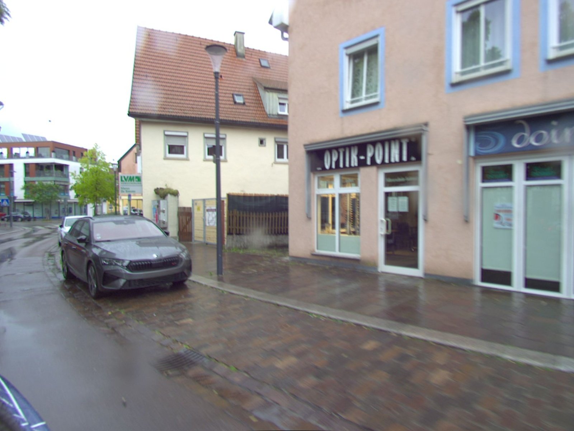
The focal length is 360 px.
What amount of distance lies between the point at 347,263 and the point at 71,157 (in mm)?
68412

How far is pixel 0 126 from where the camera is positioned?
32510 millimetres

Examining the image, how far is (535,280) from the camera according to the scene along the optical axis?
6.10m

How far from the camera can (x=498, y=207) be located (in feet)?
20.6

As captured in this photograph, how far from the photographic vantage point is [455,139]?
262 inches

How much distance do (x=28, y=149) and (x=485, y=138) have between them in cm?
7404

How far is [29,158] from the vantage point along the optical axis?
6021cm

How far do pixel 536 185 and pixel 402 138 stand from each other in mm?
2601

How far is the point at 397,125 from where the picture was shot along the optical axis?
7270 millimetres

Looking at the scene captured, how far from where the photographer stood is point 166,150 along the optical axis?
56.7ft

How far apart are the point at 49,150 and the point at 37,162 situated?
6004 millimetres

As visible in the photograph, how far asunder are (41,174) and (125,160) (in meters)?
19.1

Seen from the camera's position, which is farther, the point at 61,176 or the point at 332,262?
the point at 61,176

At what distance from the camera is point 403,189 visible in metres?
7.55

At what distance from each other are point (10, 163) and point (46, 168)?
21.0 ft

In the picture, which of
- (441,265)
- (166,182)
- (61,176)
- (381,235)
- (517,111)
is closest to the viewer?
(517,111)

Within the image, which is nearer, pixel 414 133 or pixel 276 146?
pixel 414 133

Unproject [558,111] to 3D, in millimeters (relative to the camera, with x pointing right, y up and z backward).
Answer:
(4204, 1571, -5464)

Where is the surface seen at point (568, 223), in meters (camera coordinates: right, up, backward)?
(4.42, -0.12, -5.54)

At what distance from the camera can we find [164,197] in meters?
16.7

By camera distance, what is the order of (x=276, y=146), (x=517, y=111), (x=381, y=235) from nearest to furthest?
(x=517, y=111), (x=381, y=235), (x=276, y=146)

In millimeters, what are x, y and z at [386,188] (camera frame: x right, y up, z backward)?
(2171, 569, -7786)

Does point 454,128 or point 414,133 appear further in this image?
point 414,133
